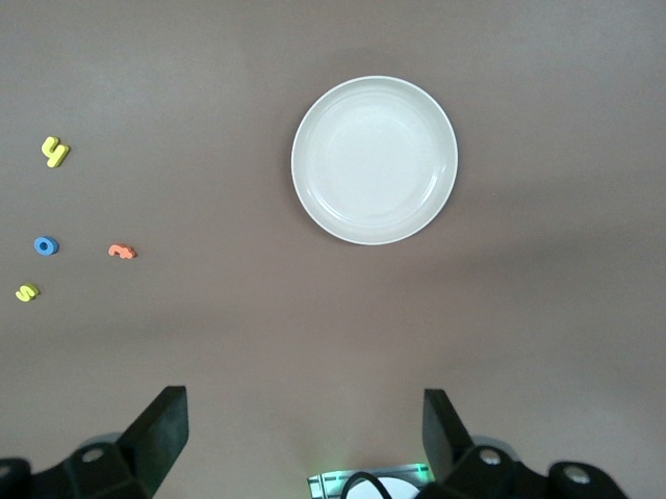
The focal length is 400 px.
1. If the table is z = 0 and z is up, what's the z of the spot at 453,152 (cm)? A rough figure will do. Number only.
2
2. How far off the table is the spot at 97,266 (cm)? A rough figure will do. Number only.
0
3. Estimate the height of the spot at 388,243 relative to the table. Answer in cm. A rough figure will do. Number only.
2
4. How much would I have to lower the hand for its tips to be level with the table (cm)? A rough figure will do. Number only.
37
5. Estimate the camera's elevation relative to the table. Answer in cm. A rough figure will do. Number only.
51
